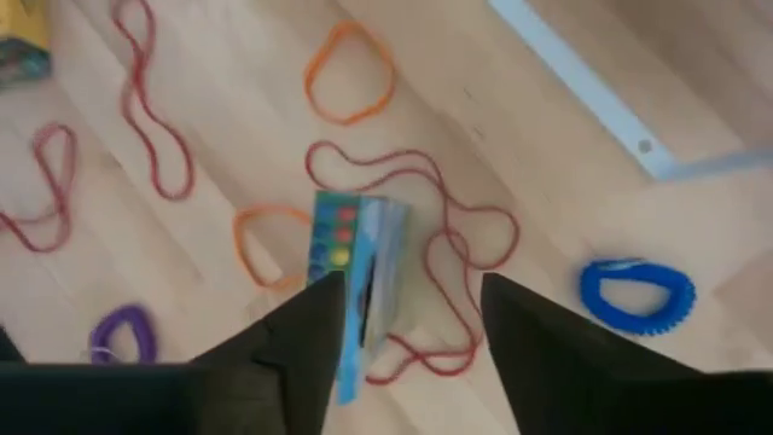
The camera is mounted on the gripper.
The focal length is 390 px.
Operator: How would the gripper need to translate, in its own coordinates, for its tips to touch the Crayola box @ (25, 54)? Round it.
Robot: 26 centimetres left, then 7 centimetres up, then 20 centimetres forward
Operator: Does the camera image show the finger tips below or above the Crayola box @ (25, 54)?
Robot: below
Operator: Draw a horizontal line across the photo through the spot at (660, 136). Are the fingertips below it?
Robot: yes
